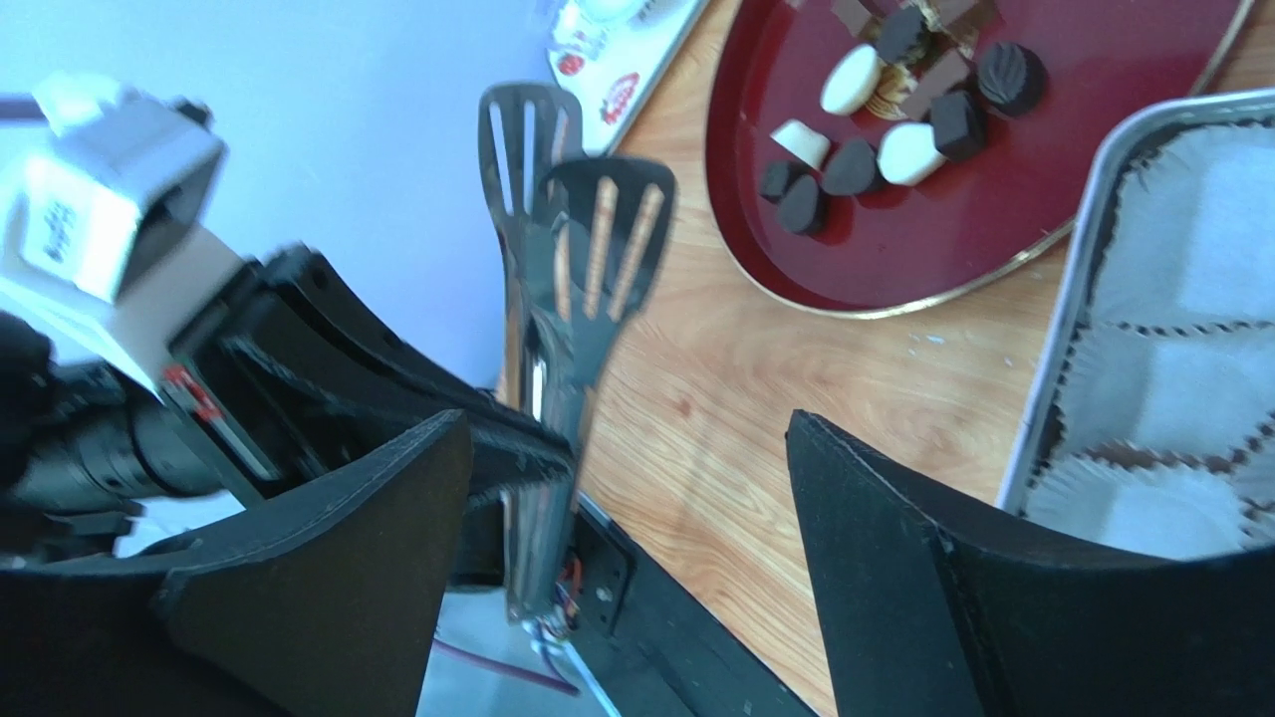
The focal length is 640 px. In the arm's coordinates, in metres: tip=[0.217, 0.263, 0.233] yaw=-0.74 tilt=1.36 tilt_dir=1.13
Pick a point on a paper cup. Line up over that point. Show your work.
Paper cup: pixel (1188, 260)
Spot straight below the gripper: (1059, 489)
Offset right in the picture ≈ 0.068 m
Offset up in the picture ≈ 0.068 m
Picture right, in the arm's axes = (cos(yaw), sin(yaw)) = (cos(-0.74), sin(-0.74)) = (0.738, -0.674)
Picture up, in the arm's axes = (-sin(yaw), cos(yaw)) = (0.674, 0.738)
Move = offset right * picture right + offset up * picture up = 0.068 * (0.738, -0.674) + 0.068 * (0.674, 0.738) = (0.096, 0.004) m
New position = tip + move = (0.217, 0.263) + (0.096, 0.004) = (0.313, 0.267) m
Distance to move = sqrt(0.096^2 + 0.004^2) = 0.096 m
Already lined up (within 0.02 m)? 0.096 >= 0.02, so no
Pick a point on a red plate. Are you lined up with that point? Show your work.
Red plate: pixel (913, 245)
Spot straight below the gripper: (1059, 489)
Offset right in the picture ≈ -0.042 m
Offset up in the picture ≈ 0.131 m
Picture right, in the arm's axes = (cos(yaw), sin(yaw)) = (cos(-0.74), sin(-0.74)) = (0.738, -0.674)
Picture up, in the arm's axes = (-sin(yaw), cos(yaw)) = (0.674, 0.738)
Move = offset right * picture right + offset up * picture up = -0.042 * (0.738, -0.674) + 0.131 * (0.674, 0.738) = (0.057, 0.125) m
New position = tip + move = (0.217, 0.263) + (0.057, 0.125) = (0.274, 0.388) m
Distance to move = sqrt(0.057^2 + 0.125^2) = 0.137 m
Lined up (within 0.02 m)? 0.137 >= 0.02, so no
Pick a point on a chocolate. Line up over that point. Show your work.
Chocolate: pixel (1011, 68)
Spot straight below the gripper: (1059, 489)
Offset right in the picture ≈ 0.028 m, after correcting for the viewing angle (in raw pixels, the point is left of the landing spot)
Offset up in the picture ≈ 0.186 m
Picture right, in the arm's axes = (cos(yaw), sin(yaw)) = (cos(-0.74), sin(-0.74)) = (0.738, -0.674)
Picture up, in the arm's axes = (-sin(yaw), cos(yaw)) = (0.674, 0.738)
Move = offset right * picture right + offset up * picture up = 0.028 * (0.738, -0.674) + 0.186 * (0.674, 0.738) = (0.146, 0.118) m
New position = tip + move = (0.217, 0.263) + (0.146, 0.118) = (0.363, 0.381) m
Distance to move = sqrt(0.146^2 + 0.118^2) = 0.188 m
Already lined up (within 0.02 m)? 0.188 >= 0.02, so no
